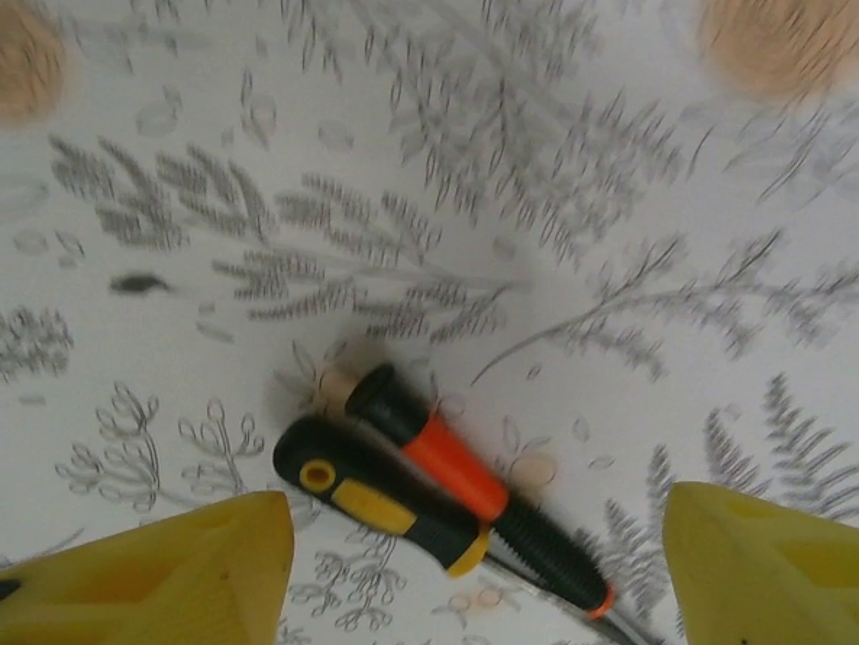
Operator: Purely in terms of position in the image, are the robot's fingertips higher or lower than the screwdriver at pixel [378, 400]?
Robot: In the image, the robot's fingertips appear lower than the screwdriver at pixel [378, 400].
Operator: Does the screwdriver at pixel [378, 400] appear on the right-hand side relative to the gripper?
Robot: no
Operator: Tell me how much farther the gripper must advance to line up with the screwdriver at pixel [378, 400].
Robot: 0.042m along the approach axis.
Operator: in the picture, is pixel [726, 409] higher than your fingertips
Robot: Yes.
